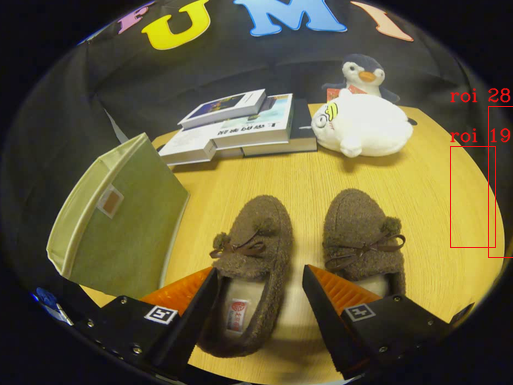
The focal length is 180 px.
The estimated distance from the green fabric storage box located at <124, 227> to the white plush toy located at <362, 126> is 0.40 metres.
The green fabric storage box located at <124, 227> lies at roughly 0.19 metres from the camera.
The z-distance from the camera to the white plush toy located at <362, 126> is 0.23 metres.
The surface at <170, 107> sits 0.60 metres from the camera.
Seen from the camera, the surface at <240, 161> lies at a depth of 0.38 metres.
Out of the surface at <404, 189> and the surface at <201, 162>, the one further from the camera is the surface at <201, 162>.
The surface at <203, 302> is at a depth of 0.09 metres.
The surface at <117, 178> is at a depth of 0.19 metres.
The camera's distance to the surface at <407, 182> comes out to 0.22 metres.
